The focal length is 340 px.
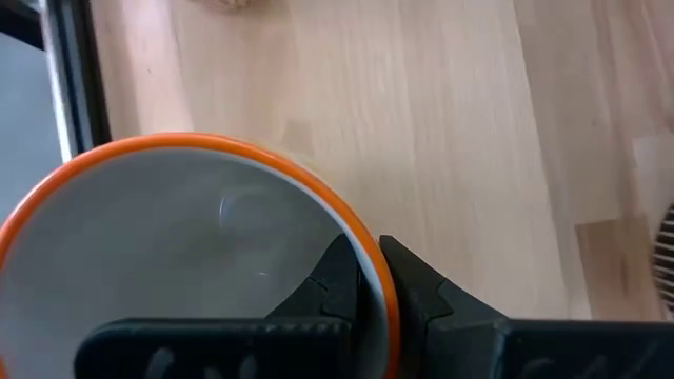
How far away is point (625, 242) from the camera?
0.221 m

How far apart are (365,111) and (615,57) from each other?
0.568 feet

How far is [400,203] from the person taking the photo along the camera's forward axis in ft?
0.634

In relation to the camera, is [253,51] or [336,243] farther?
[253,51]

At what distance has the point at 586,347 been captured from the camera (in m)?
0.036

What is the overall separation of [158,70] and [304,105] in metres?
0.137

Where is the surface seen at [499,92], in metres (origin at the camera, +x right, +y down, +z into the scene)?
(0.089, -0.056, 0.188)

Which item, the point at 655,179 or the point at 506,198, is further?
the point at 655,179

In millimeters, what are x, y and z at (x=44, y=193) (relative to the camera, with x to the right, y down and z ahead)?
(-73, 0, 84)

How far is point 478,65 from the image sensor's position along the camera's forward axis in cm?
18.9

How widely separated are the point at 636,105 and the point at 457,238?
15.5 centimetres

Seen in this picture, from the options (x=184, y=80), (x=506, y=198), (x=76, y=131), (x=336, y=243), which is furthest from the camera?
(x=76, y=131)

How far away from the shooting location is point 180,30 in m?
0.210

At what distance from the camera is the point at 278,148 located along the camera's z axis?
201 mm

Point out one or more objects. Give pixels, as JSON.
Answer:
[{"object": "orange mug", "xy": [190, 253]}]

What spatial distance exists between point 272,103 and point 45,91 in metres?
0.228

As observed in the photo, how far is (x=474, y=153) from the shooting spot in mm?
189

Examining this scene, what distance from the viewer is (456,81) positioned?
0.625 feet
